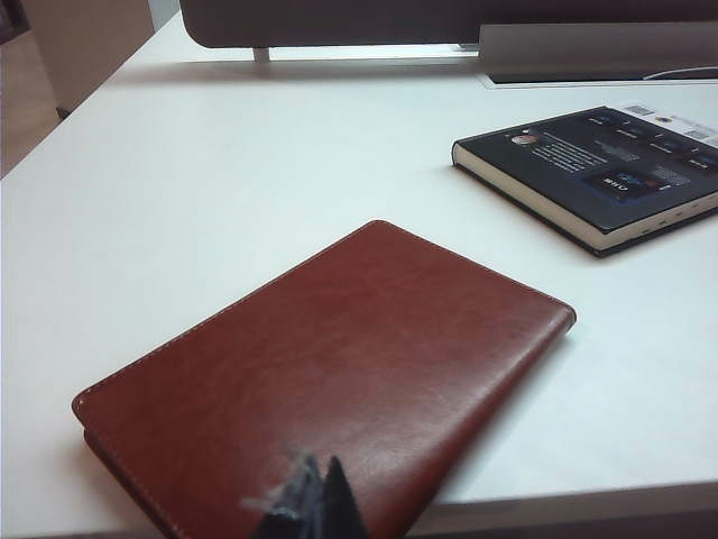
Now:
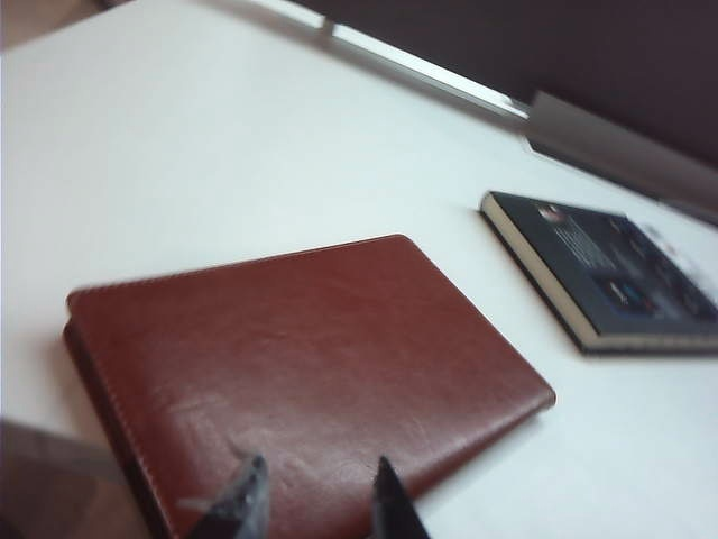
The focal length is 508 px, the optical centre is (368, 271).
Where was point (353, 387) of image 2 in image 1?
[361, 383]
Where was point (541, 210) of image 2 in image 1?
[513, 138]
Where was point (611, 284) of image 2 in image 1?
[605, 179]
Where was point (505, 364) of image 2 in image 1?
[511, 301]
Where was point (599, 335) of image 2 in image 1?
[606, 233]
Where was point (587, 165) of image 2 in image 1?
[554, 73]
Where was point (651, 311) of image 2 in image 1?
[655, 188]
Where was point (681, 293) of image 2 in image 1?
[685, 156]
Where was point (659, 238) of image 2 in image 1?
[648, 114]
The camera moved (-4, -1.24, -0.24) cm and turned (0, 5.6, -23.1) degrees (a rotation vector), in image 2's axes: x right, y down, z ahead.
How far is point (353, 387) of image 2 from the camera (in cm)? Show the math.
Same point in image 1: (361, 383)
Lens distortion: small
With the camera's turn undone = (361, 383) rotated by (0, -5.6, 23.1) degrees = (268, 362)
Parallax in x = 268 - 353 = -85 px
Pixels from centre = 268 - 368 = -100 px
Depth = (focal length * move right - pixels from centre * move ahead) / parallax = (508 * (-4) - (-100) * (-0.24)) / (-85) = (-2032 - 24) / (-85) = -2056 / (-85) = 24.2 cm
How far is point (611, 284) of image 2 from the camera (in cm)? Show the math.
Same point in image 1: (605, 179)
Lens distortion: small
With the camera's turn undone = (605, 179) rotated by (0, -5.6, 23.1) degrees = (564, 269)
Parallax in x = 564 - 611 = -47 px
Pixels from centre = 564 - 368 = 196 px
Depth = (focal length * move right - pixels from centre * move ahead) / parallax = (508 * (-4) - 196 * (-0.24)) / (-47) = (-2032 - (-47.04)) / (-47) = -1984.96 / (-47) = 42.2 cm
